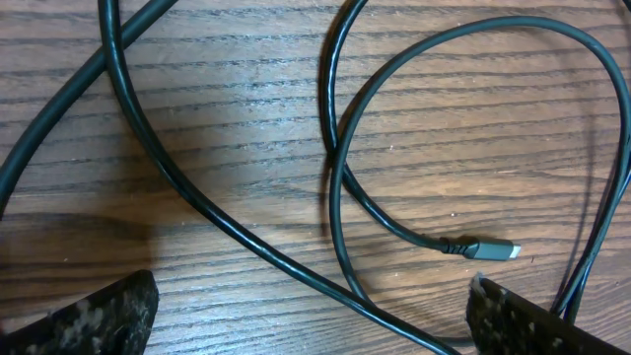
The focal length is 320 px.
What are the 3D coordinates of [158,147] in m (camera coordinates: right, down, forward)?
(-0.048, -0.009, 0.098)

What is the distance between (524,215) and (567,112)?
0.058 m

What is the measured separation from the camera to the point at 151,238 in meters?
0.105

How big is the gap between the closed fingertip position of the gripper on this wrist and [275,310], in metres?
0.036

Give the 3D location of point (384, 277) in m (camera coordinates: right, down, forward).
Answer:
(0.029, 0.043, 0.139)

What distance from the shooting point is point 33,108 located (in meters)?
0.089

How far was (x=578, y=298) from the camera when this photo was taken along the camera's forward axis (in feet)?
0.583

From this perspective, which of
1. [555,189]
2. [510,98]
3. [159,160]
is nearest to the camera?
[159,160]

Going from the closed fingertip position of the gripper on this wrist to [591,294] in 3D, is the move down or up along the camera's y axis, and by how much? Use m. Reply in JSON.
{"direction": "down", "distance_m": 0.037}

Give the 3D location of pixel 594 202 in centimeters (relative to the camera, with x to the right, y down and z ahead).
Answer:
(15.9, 1.4, 18.2)

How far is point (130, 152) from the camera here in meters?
0.099

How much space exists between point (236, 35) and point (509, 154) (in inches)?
5.28

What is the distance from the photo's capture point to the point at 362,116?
124 mm

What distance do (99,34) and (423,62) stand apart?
0.114 meters

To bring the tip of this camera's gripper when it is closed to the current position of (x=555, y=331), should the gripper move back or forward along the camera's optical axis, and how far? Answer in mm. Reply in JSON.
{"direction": "back", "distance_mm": 32}

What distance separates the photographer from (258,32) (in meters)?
0.107

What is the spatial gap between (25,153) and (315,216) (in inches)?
3.59

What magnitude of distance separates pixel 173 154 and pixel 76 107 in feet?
0.095

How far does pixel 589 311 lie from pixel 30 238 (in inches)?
11.00

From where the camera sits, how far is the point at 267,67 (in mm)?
110

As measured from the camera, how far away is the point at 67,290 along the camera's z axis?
0.099 meters

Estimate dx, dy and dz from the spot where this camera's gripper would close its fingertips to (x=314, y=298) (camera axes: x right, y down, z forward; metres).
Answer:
(0.000, 0.015, 0.033)

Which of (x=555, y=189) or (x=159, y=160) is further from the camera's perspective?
(x=555, y=189)

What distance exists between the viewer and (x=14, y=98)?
0.288 feet

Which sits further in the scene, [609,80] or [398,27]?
[609,80]

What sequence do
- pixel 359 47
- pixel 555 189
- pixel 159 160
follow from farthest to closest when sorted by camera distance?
pixel 555 189 > pixel 359 47 > pixel 159 160

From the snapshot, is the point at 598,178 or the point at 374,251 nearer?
the point at 374,251
